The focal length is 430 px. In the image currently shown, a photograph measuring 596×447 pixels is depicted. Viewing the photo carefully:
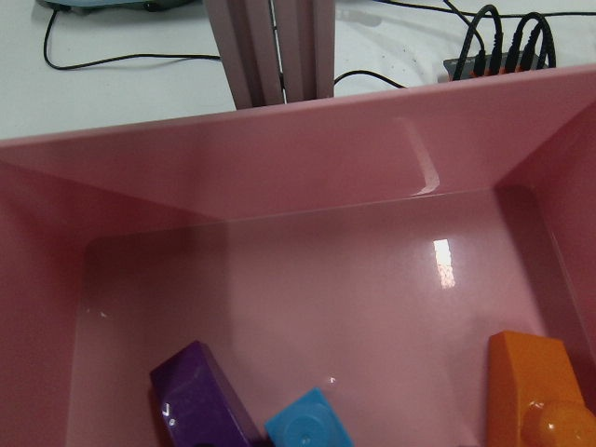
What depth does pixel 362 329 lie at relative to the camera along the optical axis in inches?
10.05

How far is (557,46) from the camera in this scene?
1.541 feet

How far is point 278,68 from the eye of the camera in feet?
0.801

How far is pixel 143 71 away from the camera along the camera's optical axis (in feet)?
1.631

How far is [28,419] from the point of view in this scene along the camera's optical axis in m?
0.216

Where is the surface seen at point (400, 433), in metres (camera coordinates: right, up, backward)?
(0.055, -0.114, -0.232)

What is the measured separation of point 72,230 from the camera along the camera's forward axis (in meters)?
0.273

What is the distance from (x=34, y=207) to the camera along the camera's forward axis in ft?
0.791

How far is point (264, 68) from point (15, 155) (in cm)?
13.3

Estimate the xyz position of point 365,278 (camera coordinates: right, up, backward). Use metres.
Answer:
(0.041, -0.035, -0.268)

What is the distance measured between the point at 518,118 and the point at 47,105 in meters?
0.482

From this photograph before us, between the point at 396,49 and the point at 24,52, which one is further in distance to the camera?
the point at 24,52

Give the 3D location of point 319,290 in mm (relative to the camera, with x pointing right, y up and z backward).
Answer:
(13, -42, -267)

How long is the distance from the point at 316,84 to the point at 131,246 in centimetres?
15.9

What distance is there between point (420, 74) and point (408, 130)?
27.7cm

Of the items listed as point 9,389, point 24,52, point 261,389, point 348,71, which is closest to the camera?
point 9,389

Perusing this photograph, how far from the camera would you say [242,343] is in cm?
25.7

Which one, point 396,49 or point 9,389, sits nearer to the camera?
point 9,389

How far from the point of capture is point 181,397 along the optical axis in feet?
0.717

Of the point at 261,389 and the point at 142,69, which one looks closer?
the point at 261,389

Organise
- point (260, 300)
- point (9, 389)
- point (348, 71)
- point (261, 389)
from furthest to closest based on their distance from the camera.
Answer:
point (348, 71) → point (260, 300) → point (261, 389) → point (9, 389)

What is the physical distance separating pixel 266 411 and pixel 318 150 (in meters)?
0.147

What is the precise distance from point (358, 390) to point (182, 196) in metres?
0.152
